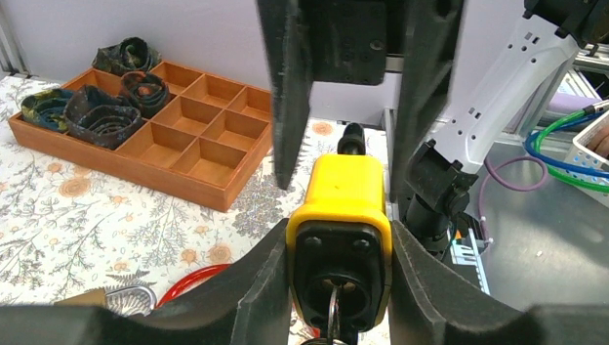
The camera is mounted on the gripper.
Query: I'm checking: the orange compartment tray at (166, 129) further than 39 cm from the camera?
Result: yes
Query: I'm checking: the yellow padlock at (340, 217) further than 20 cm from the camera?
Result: no
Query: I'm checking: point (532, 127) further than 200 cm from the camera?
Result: no
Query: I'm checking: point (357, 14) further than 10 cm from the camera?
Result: yes
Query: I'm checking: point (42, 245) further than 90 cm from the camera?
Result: no
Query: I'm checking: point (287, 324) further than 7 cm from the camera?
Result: yes
